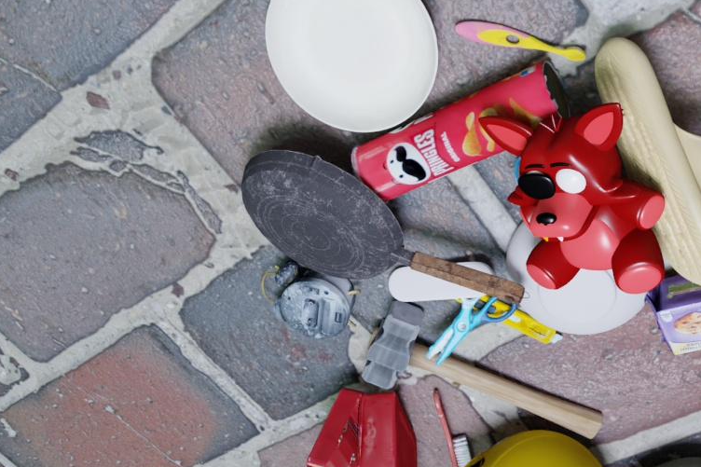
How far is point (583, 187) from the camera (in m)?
0.784
